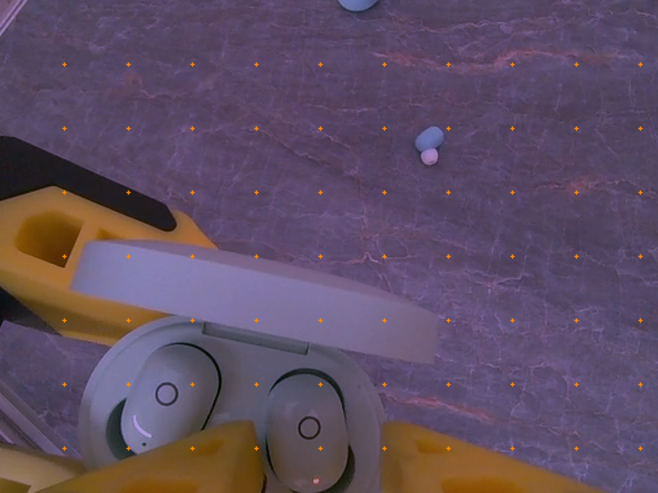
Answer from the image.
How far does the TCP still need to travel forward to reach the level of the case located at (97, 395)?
0.6 cm.
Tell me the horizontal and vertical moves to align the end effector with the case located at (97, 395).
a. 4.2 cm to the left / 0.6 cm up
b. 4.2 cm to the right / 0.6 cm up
a. 4.2 cm to the left / 0.6 cm up
